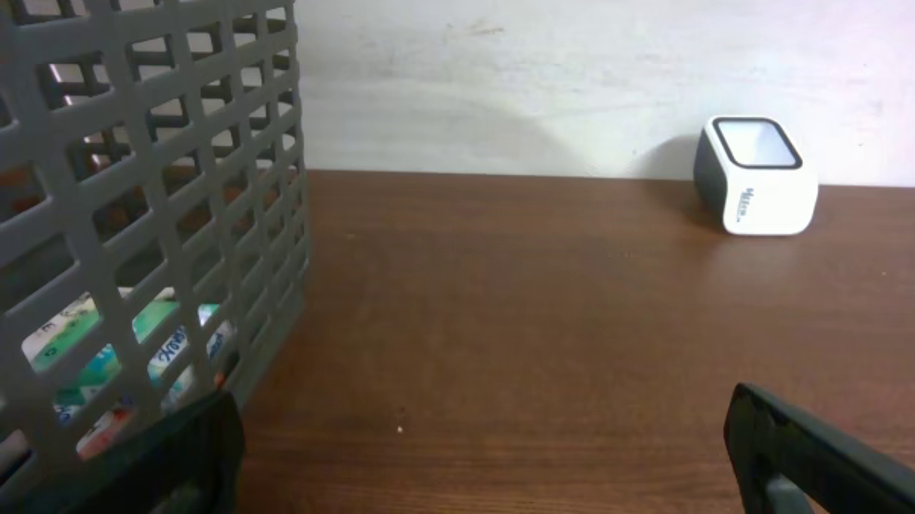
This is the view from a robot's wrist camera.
left or right from the gripper to the grey basket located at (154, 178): left
the grey basket along-axis distance ahead of gripper (cm): 9.7
